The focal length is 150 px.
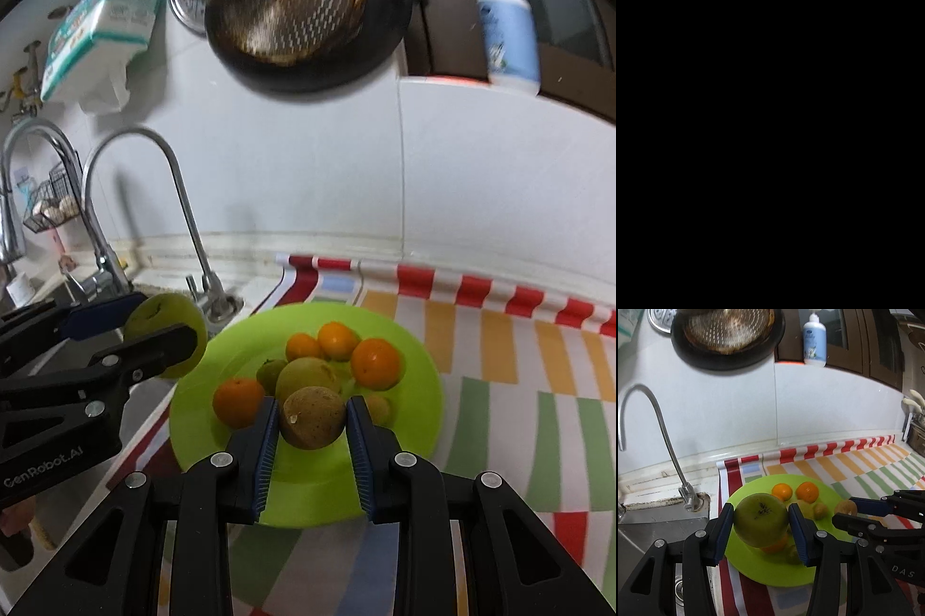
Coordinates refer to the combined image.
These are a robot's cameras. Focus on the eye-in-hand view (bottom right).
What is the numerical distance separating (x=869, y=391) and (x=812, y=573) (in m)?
0.512

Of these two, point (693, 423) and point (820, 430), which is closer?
point (693, 423)

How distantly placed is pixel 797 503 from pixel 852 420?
1.161 ft

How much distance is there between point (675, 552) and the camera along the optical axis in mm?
56

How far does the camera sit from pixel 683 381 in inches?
8.79

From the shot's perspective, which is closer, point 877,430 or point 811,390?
point 811,390

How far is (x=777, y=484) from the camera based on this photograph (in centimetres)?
26.3

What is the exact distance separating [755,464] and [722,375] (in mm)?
224

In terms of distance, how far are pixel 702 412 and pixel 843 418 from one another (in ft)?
1.257

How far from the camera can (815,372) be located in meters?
0.291

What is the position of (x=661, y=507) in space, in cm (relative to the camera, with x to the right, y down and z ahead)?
(-26.4, 10.6, 26.2)

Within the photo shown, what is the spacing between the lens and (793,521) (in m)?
0.097

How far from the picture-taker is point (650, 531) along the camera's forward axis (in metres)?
0.209

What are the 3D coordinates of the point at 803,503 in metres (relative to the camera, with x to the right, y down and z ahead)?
(0.048, 0.059, 0.204)

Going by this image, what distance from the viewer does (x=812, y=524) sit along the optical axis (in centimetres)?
8.6

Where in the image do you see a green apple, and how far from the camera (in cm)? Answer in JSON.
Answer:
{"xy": [761, 520], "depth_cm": 9.9}

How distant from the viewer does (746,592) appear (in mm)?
128

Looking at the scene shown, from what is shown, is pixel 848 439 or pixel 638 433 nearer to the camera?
pixel 638 433
